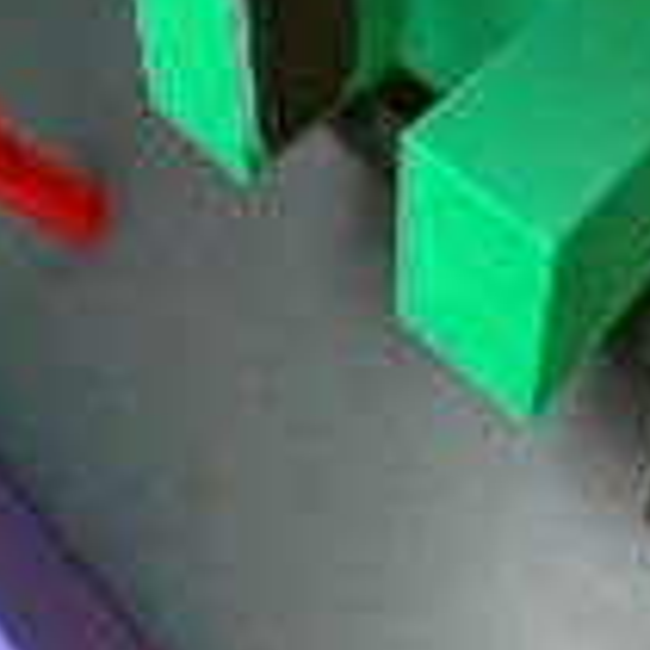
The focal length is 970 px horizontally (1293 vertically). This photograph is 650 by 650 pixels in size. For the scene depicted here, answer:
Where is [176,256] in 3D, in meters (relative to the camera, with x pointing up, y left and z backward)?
(0.014, 0.043, -0.296)

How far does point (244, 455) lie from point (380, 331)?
4.7cm

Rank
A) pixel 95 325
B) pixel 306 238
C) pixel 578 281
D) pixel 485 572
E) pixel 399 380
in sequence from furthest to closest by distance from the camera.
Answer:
pixel 95 325 > pixel 306 238 > pixel 399 380 > pixel 485 572 > pixel 578 281

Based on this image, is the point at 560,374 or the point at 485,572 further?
the point at 485,572

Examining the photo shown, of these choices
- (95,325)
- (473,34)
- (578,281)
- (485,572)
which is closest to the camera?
(578,281)

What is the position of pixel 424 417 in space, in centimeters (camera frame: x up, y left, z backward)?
(-1.8, -2.6, -24.9)

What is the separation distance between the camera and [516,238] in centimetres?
14.6

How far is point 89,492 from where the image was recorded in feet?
0.97

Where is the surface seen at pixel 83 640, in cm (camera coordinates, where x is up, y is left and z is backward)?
(-6.2, 6.3, -25.5)

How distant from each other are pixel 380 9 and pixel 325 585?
111mm

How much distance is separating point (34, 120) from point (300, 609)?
158mm

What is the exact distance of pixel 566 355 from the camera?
6.37 inches

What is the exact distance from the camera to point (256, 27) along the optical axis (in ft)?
0.55

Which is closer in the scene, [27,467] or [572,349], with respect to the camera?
[572,349]

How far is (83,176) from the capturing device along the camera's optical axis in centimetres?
31.8

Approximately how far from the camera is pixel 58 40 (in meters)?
0.33

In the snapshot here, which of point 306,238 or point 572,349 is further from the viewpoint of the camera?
point 306,238

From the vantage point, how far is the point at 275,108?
0.18m

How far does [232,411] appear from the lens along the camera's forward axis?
10.91 inches

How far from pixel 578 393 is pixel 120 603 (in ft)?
0.46

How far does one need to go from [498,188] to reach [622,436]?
9.4 centimetres

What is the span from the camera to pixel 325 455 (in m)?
0.26

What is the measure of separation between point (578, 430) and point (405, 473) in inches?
1.81
